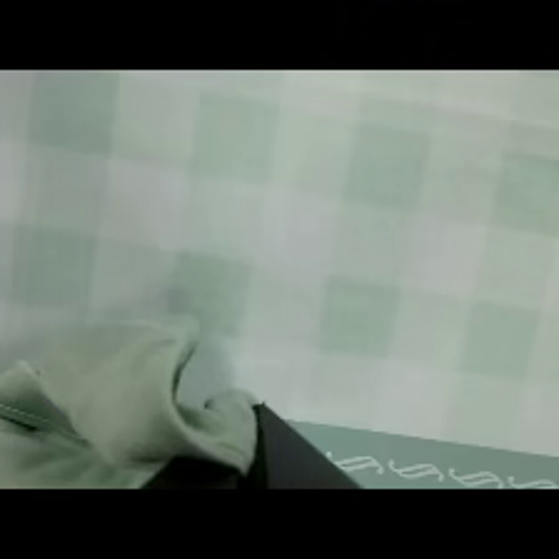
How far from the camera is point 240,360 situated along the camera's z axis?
30.5 centimetres

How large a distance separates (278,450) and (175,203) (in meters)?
0.174

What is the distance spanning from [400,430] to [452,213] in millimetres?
122

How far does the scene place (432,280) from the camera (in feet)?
1.019

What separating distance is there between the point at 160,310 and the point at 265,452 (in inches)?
6.01

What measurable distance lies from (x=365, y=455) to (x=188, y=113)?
0.674 ft

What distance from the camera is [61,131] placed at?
0.286m

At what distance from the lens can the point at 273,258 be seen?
302mm

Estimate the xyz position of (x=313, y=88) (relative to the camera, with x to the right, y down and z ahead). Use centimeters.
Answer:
(3.6, -11.4, 29.4)

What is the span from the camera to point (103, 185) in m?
0.290

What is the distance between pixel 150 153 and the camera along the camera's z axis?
0.953 ft

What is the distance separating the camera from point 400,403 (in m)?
0.315

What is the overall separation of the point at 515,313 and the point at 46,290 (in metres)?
0.252

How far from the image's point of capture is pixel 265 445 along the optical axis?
0.161 metres

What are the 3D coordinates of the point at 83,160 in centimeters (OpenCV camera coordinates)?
(-8.0, -7.6, 28.8)

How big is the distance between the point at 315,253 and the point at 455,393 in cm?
11.1

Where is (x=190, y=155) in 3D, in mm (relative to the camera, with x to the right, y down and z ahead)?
(-26, -79, 292)

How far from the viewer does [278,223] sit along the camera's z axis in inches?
11.81
